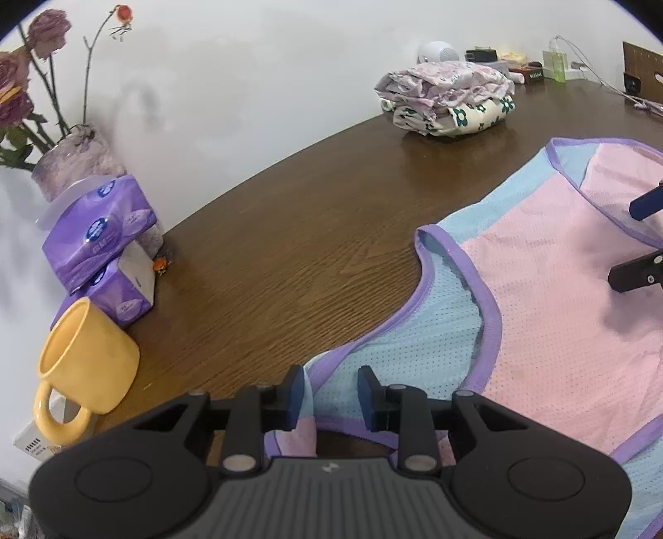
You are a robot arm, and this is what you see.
- measured depth of the wall located at (x=249, y=83): 41 centimetres
- the table located at (x=290, y=257) distance from viewpoint: 28 centimetres
- camera depth of the spot at pixel (x=430, y=441): 7 centimetres
- larger camera distance the spot at pixel (x=245, y=145) or the spot at pixel (x=264, y=305): The spot at pixel (x=245, y=145)
- dist the table located at (x=290, y=257) to the wall located at (x=249, y=83): 36 centimetres
- the spot at pixel (x=257, y=88) vs the spot at pixel (x=156, y=325) closest: The spot at pixel (x=156, y=325)
- proximity winner the spot at pixel (x=375, y=358) vs the spot at pixel (x=192, y=327): The spot at pixel (x=375, y=358)
- the spot at pixel (x=245, y=145) / the spot at pixel (x=430, y=441) distance: 53 centimetres
